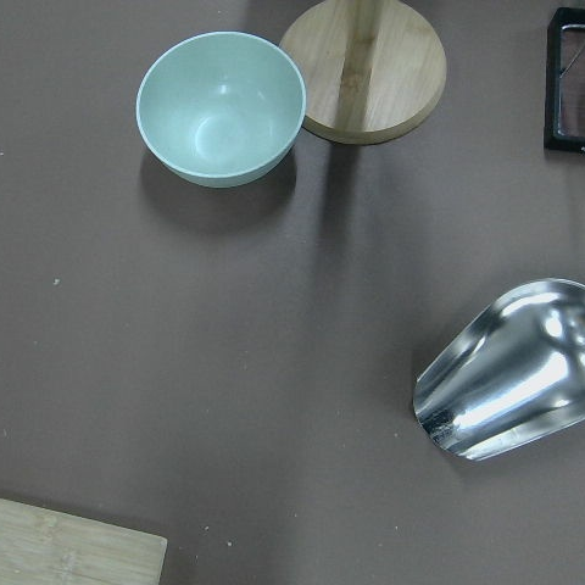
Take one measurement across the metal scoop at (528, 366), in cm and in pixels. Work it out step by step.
Physical size: about 9.5 cm
Endpoints: (500, 298), (555, 430)
Apparent size = sqrt((555 - 500)^2 + (430 - 298)^2) = 143 px
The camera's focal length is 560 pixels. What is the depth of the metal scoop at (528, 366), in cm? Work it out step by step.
Depth = focal length * physical size / apparent size = 560 * 9.5 / 143 = 37.2 cm
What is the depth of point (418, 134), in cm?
48.0
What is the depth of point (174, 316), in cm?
45.2
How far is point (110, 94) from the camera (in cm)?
51.9
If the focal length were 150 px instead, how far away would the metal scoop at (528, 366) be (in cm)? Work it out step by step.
Depth = focal length * physical size / apparent size = 150 * 9.5 / 143 = 10.0 cm
